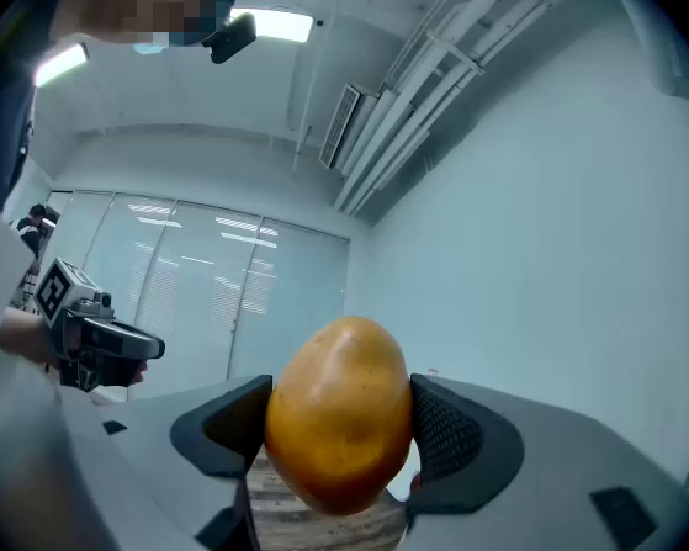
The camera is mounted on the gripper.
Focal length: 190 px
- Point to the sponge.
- Not found.
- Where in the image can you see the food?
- 338,398
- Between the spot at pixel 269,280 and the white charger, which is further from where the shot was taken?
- No white charger in view.
